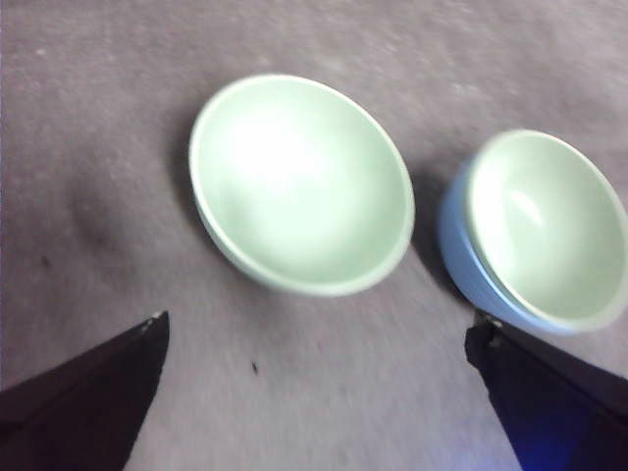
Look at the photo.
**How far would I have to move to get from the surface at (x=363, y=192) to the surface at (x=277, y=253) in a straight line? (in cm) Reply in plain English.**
Between the surface at (x=363, y=192) and the surface at (x=277, y=253), the distance is 7.3 cm.

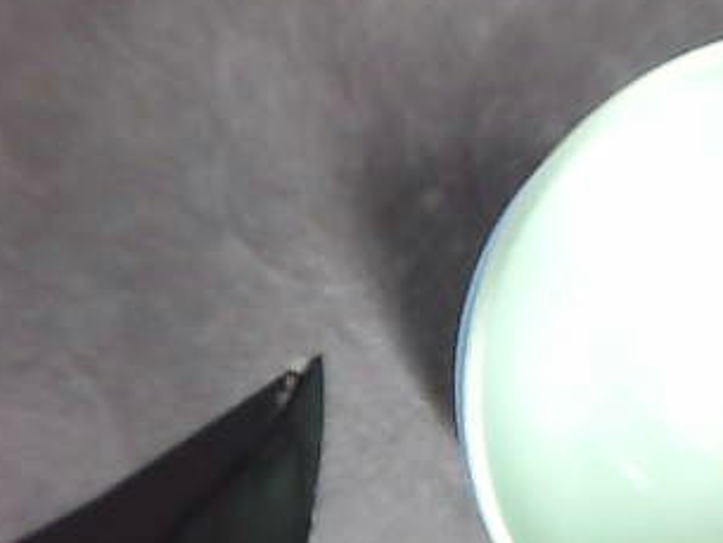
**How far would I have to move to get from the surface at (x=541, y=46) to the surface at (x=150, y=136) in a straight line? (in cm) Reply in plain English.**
Between the surface at (x=541, y=46) and the surface at (x=150, y=136), the distance is 10.5 cm.

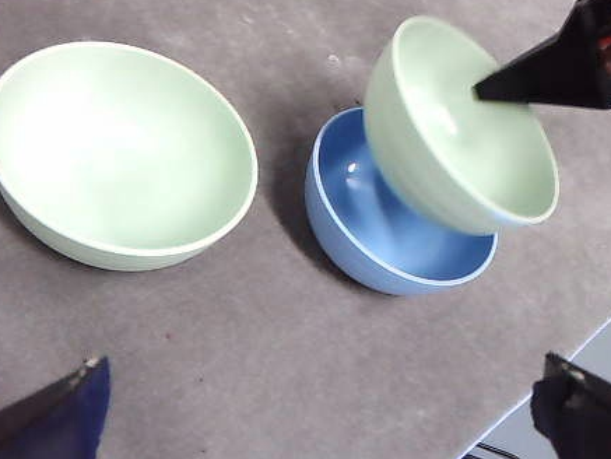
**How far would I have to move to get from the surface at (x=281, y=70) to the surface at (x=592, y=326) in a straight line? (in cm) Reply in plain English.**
Between the surface at (x=281, y=70) and the surface at (x=592, y=326), the distance is 31.7 cm.

